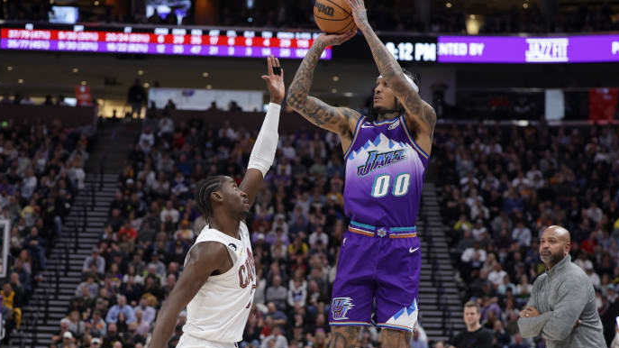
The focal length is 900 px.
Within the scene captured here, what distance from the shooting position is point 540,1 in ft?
96.7

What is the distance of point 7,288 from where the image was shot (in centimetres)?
1732

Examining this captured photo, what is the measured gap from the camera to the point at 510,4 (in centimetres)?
2967

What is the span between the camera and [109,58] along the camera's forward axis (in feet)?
92.6

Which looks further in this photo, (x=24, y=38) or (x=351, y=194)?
(x=24, y=38)

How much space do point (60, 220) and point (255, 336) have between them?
7.28 metres

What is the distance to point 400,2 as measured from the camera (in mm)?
30464

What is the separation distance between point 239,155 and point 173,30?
4.67 meters

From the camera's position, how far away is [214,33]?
2516cm

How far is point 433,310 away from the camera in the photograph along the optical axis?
19047mm

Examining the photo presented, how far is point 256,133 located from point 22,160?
6356 millimetres

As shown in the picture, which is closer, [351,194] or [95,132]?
[351,194]

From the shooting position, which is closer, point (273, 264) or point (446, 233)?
point (273, 264)

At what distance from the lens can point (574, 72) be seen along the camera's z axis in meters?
29.4

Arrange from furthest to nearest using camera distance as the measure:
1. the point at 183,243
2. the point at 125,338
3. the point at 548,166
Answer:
the point at 548,166 → the point at 183,243 → the point at 125,338

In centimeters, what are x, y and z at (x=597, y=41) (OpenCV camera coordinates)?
(817, -377, 2550)

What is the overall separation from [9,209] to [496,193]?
11.4m

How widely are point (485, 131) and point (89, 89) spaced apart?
12306mm

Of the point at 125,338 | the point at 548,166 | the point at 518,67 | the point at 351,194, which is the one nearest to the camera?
the point at 351,194

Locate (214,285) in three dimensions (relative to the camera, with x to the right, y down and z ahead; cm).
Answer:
(-51, 60, 482)

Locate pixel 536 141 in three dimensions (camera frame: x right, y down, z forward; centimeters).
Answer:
(633, -92, 2508)

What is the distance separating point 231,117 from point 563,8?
11632 millimetres

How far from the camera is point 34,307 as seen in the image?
726 inches
